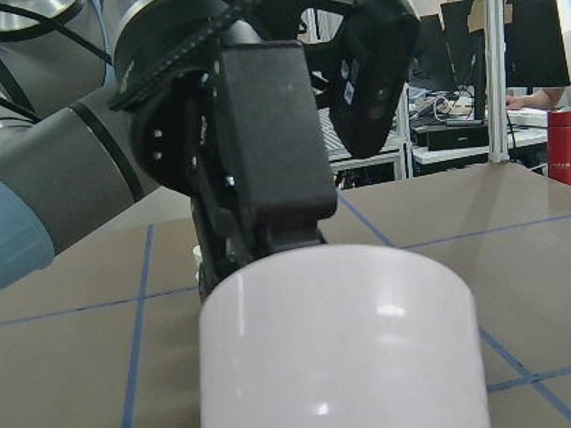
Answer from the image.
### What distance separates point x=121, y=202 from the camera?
Roughly 39.2cm.

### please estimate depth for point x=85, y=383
Roughly 73.2cm.

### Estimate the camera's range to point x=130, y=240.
Roughly 124.4cm.

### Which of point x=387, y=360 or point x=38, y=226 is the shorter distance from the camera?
Point x=387, y=360.

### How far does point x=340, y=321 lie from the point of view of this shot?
Roughly 16.2cm.

